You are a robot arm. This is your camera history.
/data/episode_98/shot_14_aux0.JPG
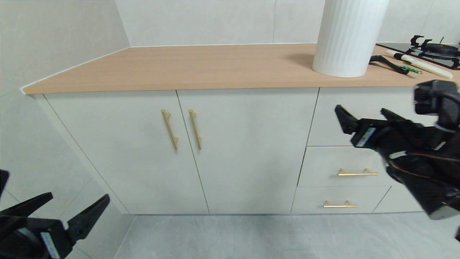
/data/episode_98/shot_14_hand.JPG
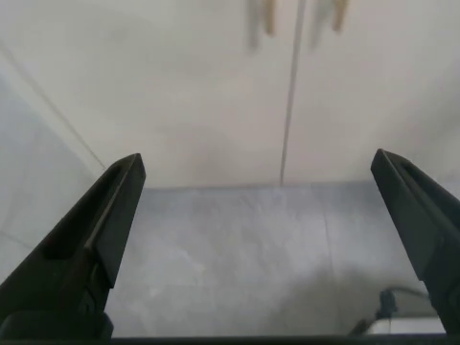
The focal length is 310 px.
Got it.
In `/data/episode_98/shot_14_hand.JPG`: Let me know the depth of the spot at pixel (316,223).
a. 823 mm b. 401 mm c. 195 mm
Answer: a
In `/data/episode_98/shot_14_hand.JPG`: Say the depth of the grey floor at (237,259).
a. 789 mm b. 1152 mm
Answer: a
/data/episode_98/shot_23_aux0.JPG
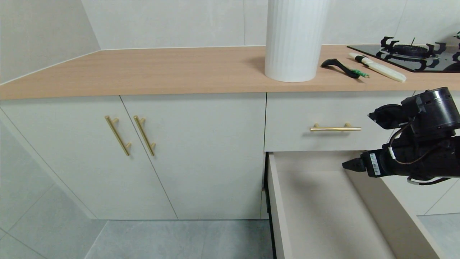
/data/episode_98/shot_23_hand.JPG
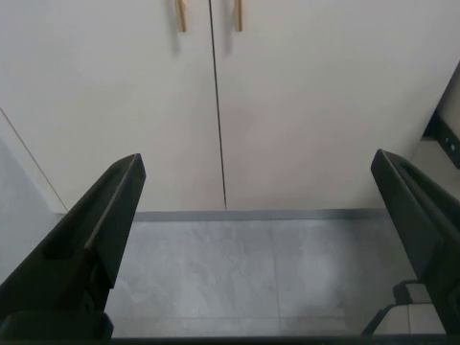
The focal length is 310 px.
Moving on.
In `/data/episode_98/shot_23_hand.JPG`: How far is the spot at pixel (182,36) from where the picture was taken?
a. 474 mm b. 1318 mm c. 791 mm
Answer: a
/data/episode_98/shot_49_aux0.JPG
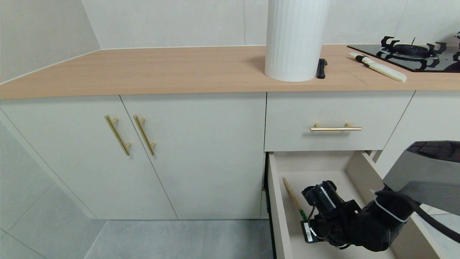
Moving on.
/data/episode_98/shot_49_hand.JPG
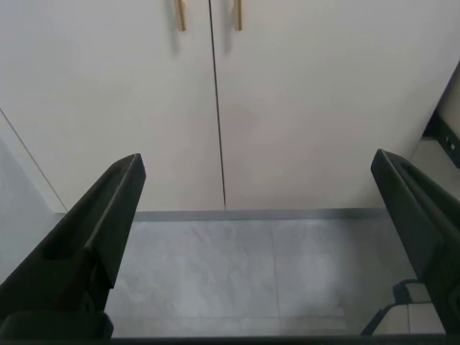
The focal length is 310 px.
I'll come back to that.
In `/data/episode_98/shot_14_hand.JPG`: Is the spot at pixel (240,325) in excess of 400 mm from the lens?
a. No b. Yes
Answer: b
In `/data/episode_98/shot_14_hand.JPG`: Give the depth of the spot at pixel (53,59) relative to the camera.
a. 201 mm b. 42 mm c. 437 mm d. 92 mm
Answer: c
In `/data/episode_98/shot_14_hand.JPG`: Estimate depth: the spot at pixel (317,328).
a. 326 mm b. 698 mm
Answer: b
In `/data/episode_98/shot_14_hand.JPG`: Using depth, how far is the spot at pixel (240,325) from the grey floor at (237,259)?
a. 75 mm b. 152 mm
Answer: b
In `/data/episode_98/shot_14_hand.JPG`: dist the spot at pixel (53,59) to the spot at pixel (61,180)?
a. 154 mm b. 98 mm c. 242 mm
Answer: c
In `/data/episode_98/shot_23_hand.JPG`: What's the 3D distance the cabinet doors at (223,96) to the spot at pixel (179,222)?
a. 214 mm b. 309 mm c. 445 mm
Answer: c
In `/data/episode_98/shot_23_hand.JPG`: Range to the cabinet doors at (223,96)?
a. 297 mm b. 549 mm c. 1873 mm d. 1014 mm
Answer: b
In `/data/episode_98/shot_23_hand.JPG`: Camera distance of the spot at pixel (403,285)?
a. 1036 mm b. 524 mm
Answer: b
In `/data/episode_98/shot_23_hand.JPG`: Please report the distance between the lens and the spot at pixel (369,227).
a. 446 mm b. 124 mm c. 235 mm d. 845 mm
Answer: d
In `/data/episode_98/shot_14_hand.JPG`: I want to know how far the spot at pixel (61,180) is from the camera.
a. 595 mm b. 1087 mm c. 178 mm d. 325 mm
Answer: a
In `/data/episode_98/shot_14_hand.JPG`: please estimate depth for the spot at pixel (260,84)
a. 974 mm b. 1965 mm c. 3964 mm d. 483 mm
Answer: d
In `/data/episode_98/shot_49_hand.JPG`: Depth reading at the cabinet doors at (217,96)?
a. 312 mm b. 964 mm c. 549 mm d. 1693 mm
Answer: c
